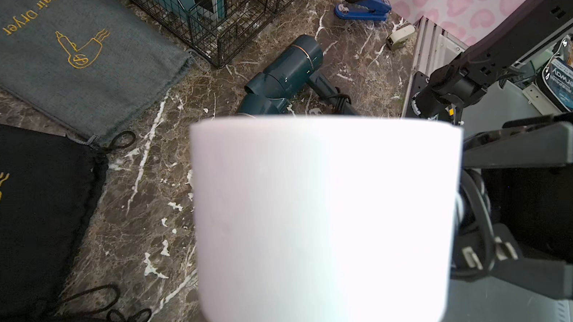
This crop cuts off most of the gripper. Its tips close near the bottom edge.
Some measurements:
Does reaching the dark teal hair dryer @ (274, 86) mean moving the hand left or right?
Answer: left
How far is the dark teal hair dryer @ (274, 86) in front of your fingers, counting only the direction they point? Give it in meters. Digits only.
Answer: 0.361
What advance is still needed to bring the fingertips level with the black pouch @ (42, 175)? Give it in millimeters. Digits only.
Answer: 210
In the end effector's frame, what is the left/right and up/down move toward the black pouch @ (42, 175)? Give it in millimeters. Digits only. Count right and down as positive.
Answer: -347, 52
